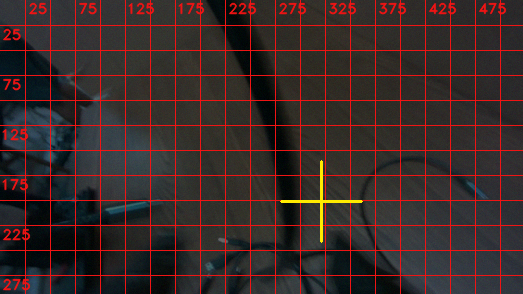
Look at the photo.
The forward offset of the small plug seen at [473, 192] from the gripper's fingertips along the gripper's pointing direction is 235 mm.
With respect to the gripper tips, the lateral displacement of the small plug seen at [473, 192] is 296 mm right.
